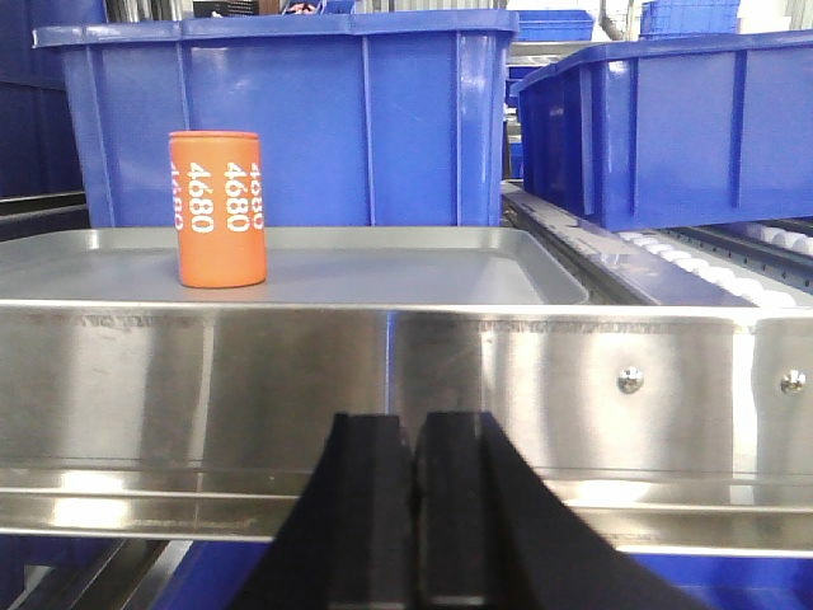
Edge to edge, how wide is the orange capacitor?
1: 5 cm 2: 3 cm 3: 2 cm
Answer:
1
